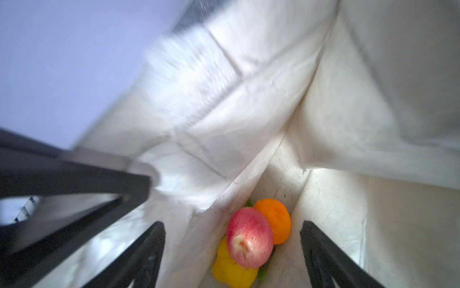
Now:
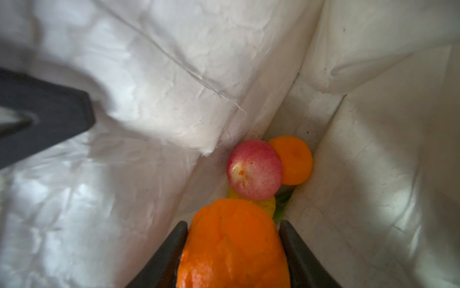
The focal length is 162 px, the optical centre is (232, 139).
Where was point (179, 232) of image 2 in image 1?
on the gripper
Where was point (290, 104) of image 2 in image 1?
[271, 171]
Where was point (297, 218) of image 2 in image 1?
[279, 277]
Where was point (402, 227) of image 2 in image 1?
hidden
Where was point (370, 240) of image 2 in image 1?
out of view
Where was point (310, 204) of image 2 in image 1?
[290, 263]
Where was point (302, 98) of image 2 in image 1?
[280, 167]
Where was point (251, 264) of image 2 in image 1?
out of view
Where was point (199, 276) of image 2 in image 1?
out of view
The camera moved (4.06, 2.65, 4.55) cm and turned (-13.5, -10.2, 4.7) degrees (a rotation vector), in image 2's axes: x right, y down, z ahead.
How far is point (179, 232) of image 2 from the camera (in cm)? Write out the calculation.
Same point in image 1: it moves with the camera, so can't triangulate
Depth by eye ≈ 8.1 cm
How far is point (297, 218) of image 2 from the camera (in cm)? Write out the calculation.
Same point in image 1: (279, 277)
Lens distortion: small, but non-square pixels can throw off triangulation
Depth by eye ≈ 20.7 cm
